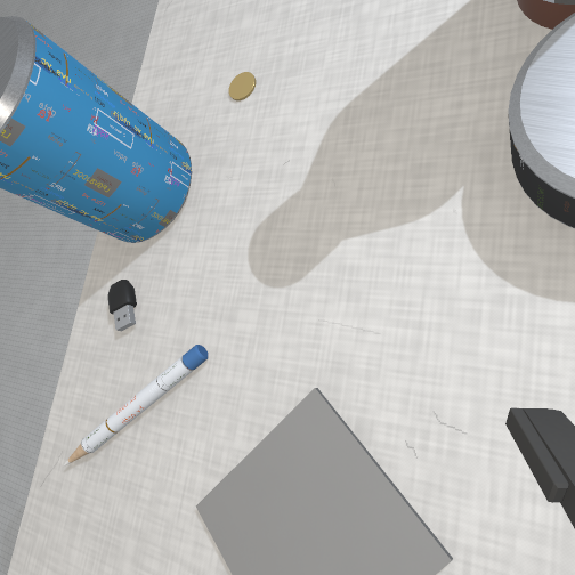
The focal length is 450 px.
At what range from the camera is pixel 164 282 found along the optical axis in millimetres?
271

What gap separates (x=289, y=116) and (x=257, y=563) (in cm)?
22.6

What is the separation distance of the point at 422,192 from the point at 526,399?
0.326ft

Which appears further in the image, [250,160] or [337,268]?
[250,160]

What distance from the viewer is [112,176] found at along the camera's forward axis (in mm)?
233

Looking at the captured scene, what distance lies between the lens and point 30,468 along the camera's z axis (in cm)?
118.3

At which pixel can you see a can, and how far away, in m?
[73, 138], 0.211 m

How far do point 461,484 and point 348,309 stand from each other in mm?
85

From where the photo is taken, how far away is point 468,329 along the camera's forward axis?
0.184m

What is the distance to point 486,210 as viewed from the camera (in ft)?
0.633

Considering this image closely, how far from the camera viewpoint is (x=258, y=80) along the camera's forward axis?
10.91 inches

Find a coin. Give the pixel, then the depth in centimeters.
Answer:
(242, 86), 27.9 centimeters

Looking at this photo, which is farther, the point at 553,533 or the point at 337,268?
the point at 337,268

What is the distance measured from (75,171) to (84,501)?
0.592 ft

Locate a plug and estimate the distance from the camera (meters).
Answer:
[122, 304], 0.270 meters

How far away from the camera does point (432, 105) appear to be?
0.218 metres

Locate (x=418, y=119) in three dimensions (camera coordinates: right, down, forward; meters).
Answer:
(0.064, -0.082, 0.220)

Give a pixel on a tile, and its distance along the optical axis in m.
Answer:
[318, 521], 0.190 m

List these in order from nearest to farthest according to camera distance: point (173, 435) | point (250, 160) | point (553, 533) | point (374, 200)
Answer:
point (553, 533), point (374, 200), point (173, 435), point (250, 160)

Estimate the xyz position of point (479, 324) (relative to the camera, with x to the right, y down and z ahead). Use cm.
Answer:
(7.8, 1.5, 18.3)

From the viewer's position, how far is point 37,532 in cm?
26.9

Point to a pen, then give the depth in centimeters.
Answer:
[140,402], 24.5 centimeters
